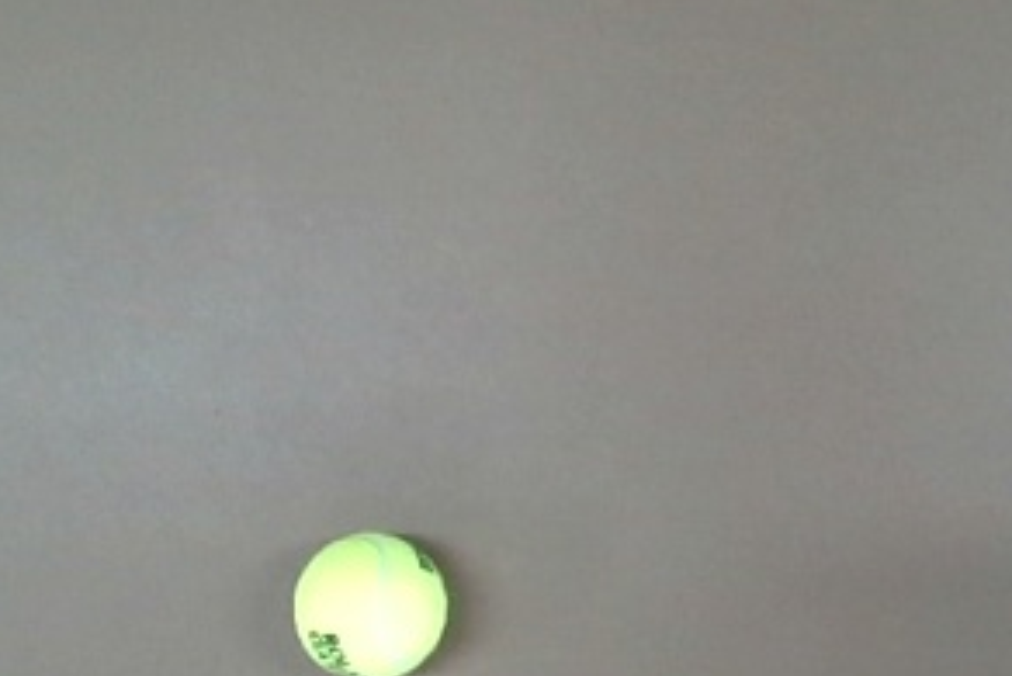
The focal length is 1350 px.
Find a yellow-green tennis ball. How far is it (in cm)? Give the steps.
Location: (372, 591)
Edges: (296, 608), (445, 608)
Apparent span = 445 - 296 = 149 px
True span ~ 6.6 cm
Distance from the camera = focal length * true span / apparent span = 1350 * 6.6 / 149 = 59.8 cm
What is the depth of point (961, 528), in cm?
64.7
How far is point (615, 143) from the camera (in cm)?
63.3
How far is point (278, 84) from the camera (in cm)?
62.9
